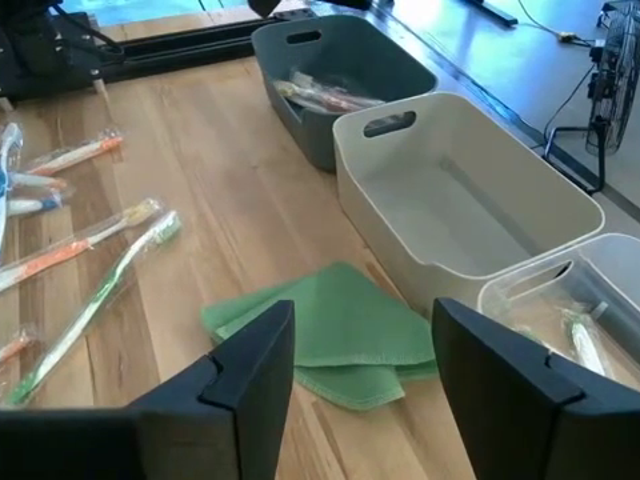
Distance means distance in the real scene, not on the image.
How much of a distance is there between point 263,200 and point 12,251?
0.219 meters

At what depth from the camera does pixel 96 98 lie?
1.755 ft

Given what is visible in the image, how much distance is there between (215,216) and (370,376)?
0.212 meters

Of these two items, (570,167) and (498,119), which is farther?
(498,119)

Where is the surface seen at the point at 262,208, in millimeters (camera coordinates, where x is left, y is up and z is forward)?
(55, 30, 412)

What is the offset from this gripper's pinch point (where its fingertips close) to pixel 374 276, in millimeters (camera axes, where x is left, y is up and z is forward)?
(-32, -12, 251)

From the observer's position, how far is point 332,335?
1.009ft

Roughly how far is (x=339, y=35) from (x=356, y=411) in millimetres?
444

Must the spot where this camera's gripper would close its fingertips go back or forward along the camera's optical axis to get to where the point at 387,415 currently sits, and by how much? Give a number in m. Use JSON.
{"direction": "forward", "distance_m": 0.175}

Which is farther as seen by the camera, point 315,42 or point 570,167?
point 570,167

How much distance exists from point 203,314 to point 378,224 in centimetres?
14.9

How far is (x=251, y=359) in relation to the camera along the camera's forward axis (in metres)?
0.071

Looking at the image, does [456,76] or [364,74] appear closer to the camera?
[364,74]

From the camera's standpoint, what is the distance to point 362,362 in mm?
284

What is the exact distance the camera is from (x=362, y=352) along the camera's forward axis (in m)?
0.290

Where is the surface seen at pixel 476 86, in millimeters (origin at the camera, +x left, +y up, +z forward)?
(-824, 809, 2234)

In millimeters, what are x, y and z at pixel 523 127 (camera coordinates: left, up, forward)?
(-953, 528, 1985)

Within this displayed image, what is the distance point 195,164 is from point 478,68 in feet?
7.651

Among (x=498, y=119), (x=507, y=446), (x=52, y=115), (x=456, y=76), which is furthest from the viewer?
(x=456, y=76)

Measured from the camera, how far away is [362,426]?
0.280 m

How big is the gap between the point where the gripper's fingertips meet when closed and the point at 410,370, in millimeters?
204

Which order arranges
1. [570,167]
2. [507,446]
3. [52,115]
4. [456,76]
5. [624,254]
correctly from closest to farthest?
[507,446] < [624,254] < [52,115] < [570,167] < [456,76]

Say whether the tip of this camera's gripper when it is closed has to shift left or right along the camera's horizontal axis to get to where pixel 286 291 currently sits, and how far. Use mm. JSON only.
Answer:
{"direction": "left", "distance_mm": 39}

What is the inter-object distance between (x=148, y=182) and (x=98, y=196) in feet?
0.159

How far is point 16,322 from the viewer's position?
0.325 m

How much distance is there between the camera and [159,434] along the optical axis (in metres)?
0.038

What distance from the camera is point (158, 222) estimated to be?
0.381 metres
